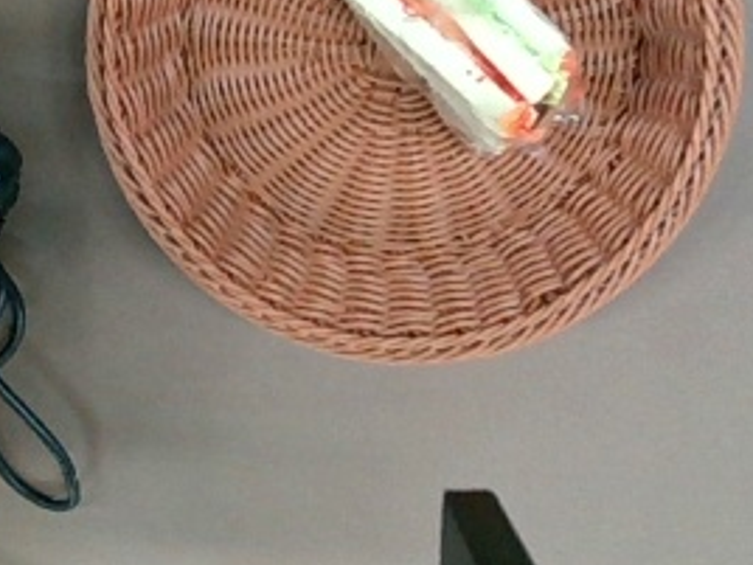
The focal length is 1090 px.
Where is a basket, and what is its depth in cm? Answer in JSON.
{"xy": [214, 156], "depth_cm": 55.7}
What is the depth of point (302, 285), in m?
0.549
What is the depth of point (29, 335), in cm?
61.9
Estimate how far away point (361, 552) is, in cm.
62.7
